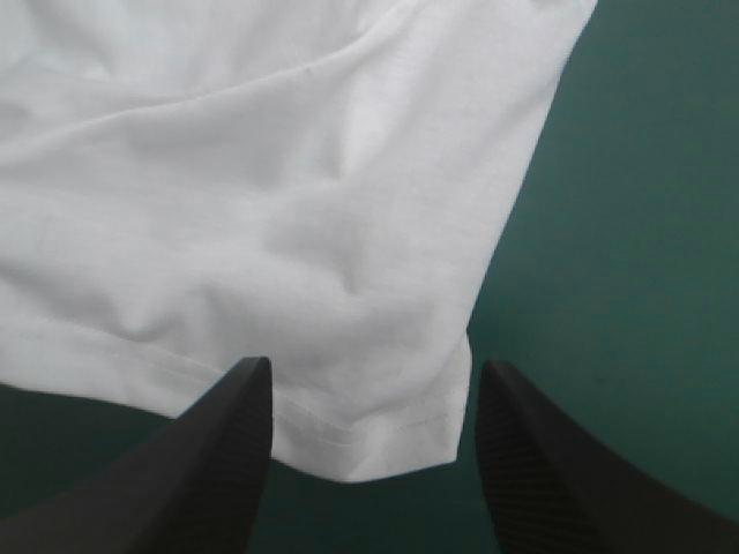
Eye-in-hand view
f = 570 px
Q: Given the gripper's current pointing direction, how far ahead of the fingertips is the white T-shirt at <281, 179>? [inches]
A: I'd say 3.1 in.
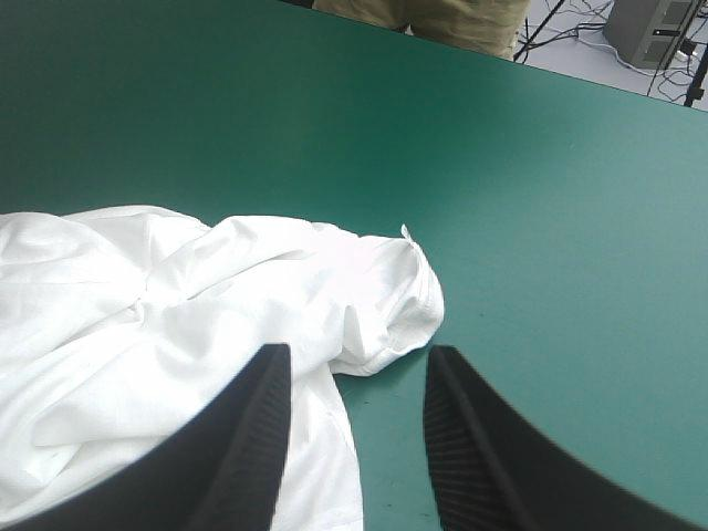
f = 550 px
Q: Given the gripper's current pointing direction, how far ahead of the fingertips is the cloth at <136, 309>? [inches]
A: I'd say 8.5 in.
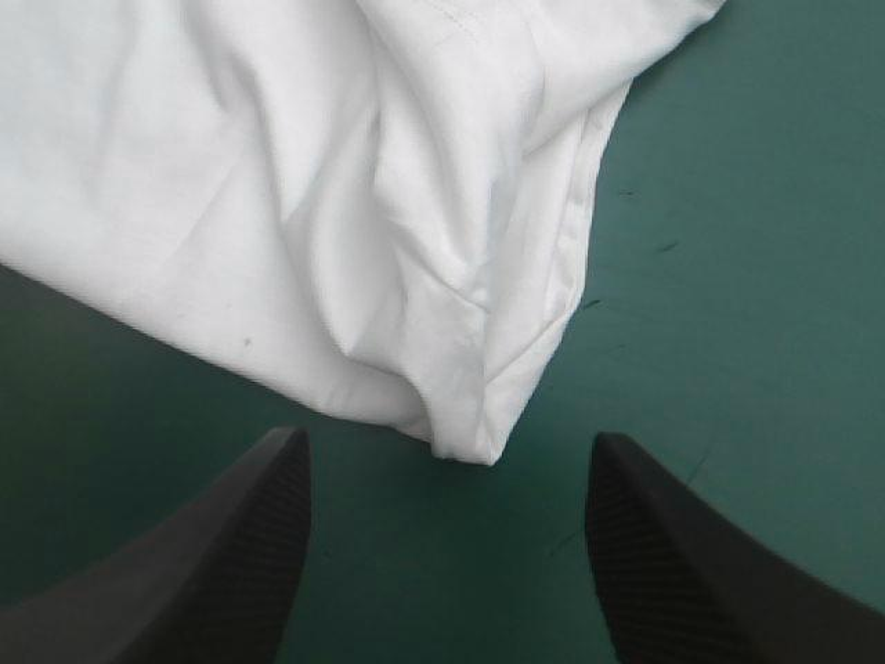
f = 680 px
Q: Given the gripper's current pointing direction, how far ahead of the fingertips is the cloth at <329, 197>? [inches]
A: I'd say 4.5 in.
